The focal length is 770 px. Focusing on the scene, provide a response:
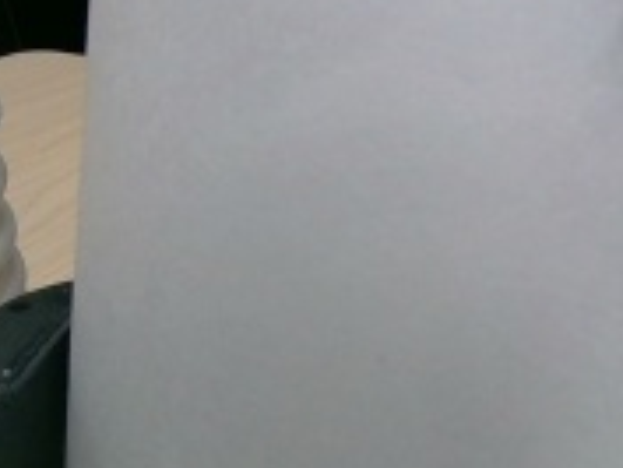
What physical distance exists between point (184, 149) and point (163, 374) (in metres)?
0.02

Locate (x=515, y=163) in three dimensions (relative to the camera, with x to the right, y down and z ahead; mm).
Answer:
(14, -5, 53)

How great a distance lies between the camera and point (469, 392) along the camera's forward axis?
0.06 meters

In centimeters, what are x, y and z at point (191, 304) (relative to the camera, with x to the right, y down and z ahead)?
(-0.9, 0.6, 6.1)

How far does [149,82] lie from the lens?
0.204ft

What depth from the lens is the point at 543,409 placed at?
5.5 centimetres

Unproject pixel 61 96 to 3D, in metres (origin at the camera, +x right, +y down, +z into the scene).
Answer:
(-0.175, -0.096, 0.545)

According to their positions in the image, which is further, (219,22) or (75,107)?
(75,107)

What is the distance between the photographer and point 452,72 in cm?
5.3

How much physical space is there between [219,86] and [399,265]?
0.74 inches

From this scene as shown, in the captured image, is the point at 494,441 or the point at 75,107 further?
the point at 75,107

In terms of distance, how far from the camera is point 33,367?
7.4cm

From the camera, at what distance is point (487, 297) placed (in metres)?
0.05

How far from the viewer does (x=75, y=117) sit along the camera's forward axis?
50.4 centimetres

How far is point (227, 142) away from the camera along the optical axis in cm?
5.8

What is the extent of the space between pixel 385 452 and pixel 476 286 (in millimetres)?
14

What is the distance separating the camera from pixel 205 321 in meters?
0.06

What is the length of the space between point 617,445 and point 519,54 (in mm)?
30
